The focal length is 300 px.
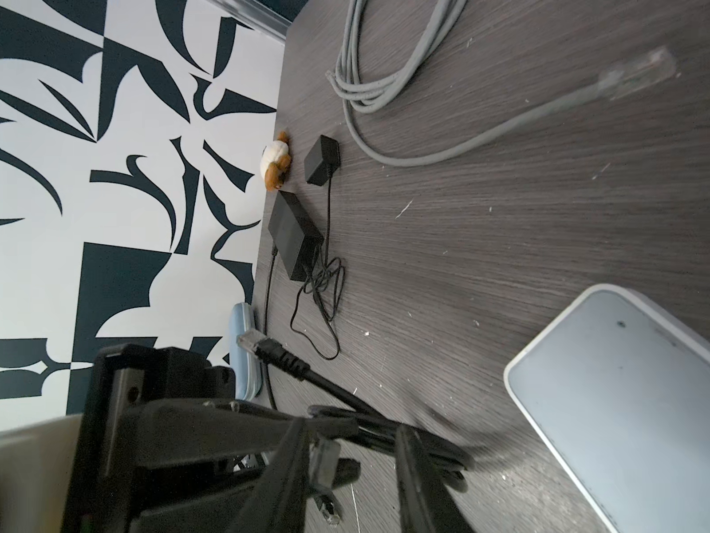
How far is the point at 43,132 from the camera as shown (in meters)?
0.489

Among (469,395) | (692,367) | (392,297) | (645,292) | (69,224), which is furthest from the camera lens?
(69,224)

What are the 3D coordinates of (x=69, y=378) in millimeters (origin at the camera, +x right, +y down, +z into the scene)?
(-531, 194, 549)

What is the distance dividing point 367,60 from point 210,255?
0.491m

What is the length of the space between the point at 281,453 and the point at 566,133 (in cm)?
19.7

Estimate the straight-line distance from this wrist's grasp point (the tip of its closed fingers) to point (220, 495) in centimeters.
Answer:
5.3

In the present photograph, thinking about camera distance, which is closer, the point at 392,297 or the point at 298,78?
the point at 392,297

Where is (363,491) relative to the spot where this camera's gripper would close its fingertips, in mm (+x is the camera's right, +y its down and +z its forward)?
(9, 143, 179)

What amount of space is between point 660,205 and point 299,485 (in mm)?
176

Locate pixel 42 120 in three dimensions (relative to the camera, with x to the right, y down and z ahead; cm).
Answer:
(-51.0, -22.4, 48.6)

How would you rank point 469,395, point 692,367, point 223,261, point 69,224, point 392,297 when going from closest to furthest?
point 692,367
point 469,395
point 392,297
point 69,224
point 223,261

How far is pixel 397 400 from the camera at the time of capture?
0.250m

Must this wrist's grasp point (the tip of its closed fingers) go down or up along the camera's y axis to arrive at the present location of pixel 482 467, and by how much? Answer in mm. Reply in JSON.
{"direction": "down", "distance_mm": 65}

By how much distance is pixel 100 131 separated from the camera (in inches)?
20.69

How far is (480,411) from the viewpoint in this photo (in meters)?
0.188

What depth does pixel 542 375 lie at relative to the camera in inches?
5.56

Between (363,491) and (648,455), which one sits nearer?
(648,455)

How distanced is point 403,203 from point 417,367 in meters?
0.132

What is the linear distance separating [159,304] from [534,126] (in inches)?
26.93

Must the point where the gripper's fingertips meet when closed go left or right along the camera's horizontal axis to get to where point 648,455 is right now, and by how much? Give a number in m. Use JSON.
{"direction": "right", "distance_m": 0.110}

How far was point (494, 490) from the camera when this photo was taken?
0.574ft

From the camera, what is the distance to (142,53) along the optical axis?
21.36 inches

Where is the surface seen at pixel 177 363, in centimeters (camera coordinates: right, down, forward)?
(-9.2, 4.7, 15.3)

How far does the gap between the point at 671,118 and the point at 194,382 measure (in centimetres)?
25.2

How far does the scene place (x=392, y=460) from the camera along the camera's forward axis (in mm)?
246

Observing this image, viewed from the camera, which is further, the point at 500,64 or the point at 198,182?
the point at 198,182

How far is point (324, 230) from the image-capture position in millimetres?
388
